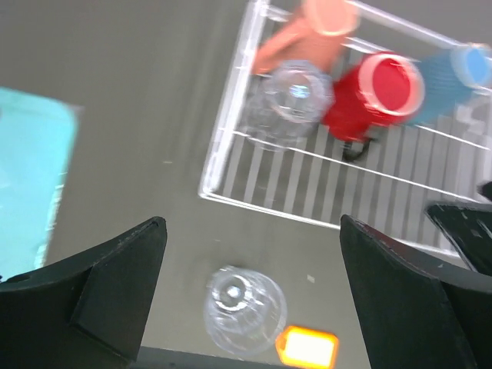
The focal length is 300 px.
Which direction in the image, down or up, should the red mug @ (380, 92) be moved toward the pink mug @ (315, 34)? Up
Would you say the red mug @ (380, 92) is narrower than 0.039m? No
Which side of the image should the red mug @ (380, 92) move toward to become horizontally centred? Left
